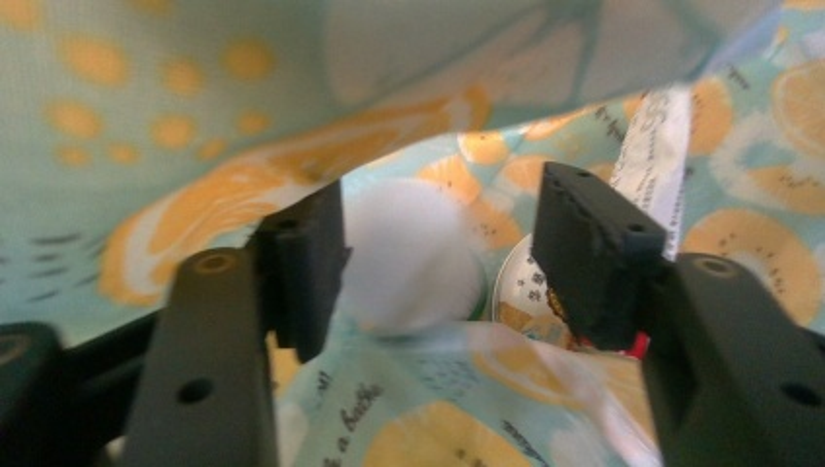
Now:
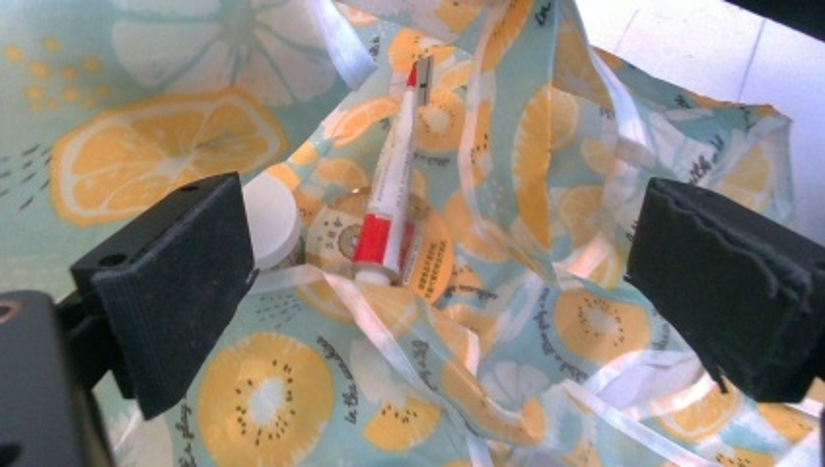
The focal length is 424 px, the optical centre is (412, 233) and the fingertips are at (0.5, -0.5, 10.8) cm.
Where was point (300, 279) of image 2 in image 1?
[482, 343]
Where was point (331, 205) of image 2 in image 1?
[532, 232]
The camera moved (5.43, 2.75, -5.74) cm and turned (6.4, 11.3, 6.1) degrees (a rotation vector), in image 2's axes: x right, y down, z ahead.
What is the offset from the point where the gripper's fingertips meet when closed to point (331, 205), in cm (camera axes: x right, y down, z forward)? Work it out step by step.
Same point in image 1: (532, 232)
Lens distortion: small
Without the rotation = (532, 232) rotated by (-6.4, -11.3, -6.1) degrees = (448, 271)
Shift in x = 448 - 331 = 117 px
Pixels from centre = 448 - 412 = 36 px
Depth = (focal length * move right - pixels from centre * move ahead) / shift = (424 * 5.43 - 36 * (-5.74)) / 117 = (2302.32 - (-206.64)) / 117 = 2508.96 / 117 = 21.4 cm
Right of the camera = (x - centre x) * depth / focal length = (331 - 412) * 21.4 / 424 = -4.1 cm
Down from the camera = (y - centre y) * depth / focal length = (205 - 233) * 21.4 / 424 = -1.4 cm
From the fingertips = (right, down, depth) - fingertips = (-4.1, -1.4, 21.4) - (0.5, -0.5, 10.8) = (-4.6, -0.9, 10.6) cm
Between the fingers? no
